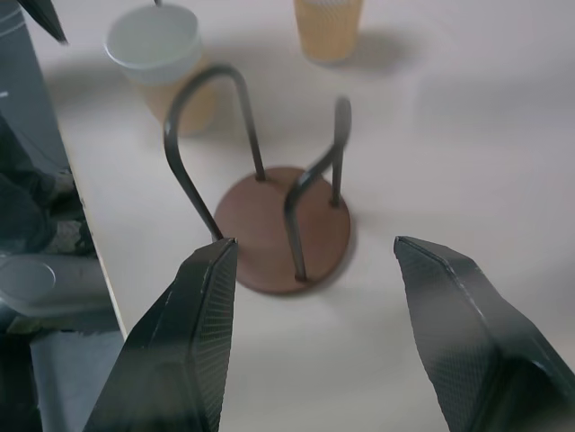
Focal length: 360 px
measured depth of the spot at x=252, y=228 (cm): 27.3
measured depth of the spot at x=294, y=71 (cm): 35.3
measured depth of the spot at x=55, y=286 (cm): 39.7
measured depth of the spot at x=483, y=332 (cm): 6.1
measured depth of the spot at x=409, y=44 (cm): 35.4
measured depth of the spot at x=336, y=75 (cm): 34.6
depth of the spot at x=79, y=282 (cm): 42.9
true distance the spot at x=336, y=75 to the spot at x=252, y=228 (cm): 18.2
